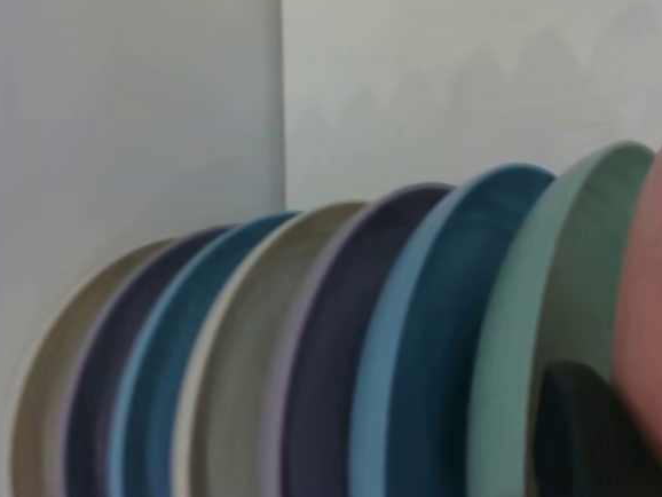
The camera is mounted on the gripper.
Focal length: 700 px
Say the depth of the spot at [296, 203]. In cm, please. Roughly 46.2 cm.
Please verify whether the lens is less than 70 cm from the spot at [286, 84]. Yes.
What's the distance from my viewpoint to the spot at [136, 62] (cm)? Roughly 36.4 cm.
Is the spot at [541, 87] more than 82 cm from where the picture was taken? No.
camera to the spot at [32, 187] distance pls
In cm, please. Roughly 31.6 cm.
